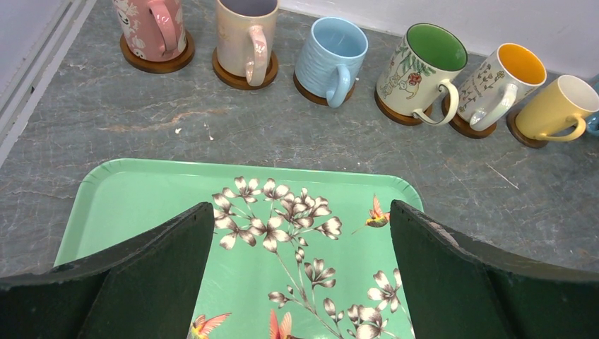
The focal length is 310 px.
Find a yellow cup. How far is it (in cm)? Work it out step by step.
Position in the image: (558, 109)
Edge pixels: (539, 93), (581, 135)
Apparent span = √((581 - 539)² + (135 - 93)²) = 59 px
Physical span ≈ 9.6 cm
Distance = focal length × physical span / apparent span = 310 × 9.6 / 59 = 50.4 cm
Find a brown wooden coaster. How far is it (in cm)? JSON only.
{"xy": [155, 67], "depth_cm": 46.2}
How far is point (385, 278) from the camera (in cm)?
39.9
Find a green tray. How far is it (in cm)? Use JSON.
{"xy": [337, 291], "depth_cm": 37.7}
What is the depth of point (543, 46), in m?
0.696
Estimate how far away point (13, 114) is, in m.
0.409
